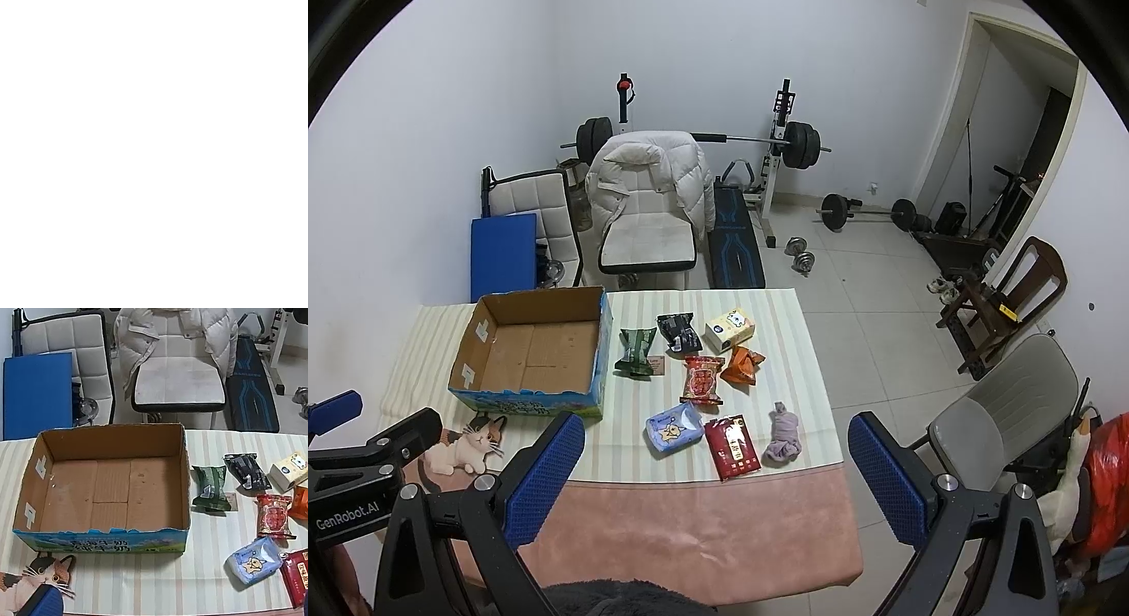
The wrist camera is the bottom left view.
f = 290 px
Any idea how far the dark red pack located at [299, 575] is from the green pouch located at [210, 486]? (Unit: centimetres)
=> about 26.5 cm
how far away is the cream tissue box located at [293, 470] from the camera in this shot
(Unit: centimetres)
=> about 62.8 cm
Could a parallel gripper set to 4 cm close around the cream tissue box located at [293, 470]?
=> no
